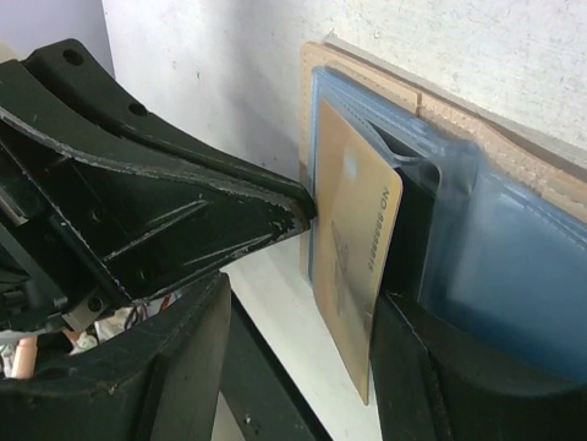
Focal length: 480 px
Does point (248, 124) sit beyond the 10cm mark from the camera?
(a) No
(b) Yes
b

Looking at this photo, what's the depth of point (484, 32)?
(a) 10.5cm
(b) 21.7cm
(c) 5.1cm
a

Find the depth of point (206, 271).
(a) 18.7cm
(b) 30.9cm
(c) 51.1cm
a

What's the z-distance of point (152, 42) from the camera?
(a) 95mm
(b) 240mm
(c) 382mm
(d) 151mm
c

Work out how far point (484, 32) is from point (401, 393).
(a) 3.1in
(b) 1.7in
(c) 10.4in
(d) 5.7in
a

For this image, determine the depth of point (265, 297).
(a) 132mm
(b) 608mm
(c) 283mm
c

